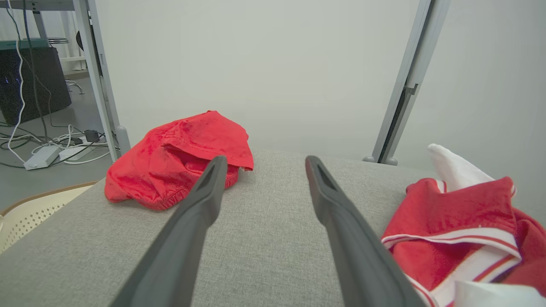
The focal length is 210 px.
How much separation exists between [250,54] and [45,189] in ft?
3.09

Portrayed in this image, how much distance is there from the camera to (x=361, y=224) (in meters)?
0.07

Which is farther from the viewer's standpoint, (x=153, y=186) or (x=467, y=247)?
(x=153, y=186)

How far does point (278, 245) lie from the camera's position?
9.18 inches

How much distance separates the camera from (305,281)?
0.20m

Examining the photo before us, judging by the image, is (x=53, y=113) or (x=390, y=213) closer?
(x=390, y=213)

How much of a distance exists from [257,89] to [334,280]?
1.941 feet

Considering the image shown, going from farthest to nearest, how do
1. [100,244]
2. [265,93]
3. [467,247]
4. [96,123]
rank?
[96,123], [265,93], [100,244], [467,247]

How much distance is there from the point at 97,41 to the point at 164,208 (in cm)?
74.5

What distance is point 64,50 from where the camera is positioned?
205.7 centimetres

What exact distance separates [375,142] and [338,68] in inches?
11.07

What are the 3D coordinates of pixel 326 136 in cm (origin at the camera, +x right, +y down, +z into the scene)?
(19.1, -4.0, 72.6)

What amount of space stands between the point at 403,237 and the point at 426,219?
43 mm

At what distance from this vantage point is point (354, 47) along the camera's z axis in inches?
23.65

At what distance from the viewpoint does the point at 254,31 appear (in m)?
0.61

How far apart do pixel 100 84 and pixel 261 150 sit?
32.23 inches

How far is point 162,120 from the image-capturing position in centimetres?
77.5

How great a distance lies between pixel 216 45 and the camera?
2.111ft

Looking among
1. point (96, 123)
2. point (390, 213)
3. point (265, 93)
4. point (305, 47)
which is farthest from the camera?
point (96, 123)

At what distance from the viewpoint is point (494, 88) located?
59.3 centimetres

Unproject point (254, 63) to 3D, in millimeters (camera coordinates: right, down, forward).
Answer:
(-56, -265, 654)

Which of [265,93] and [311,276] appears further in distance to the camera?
[265,93]

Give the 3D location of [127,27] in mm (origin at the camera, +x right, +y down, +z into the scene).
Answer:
(-459, -388, 647)
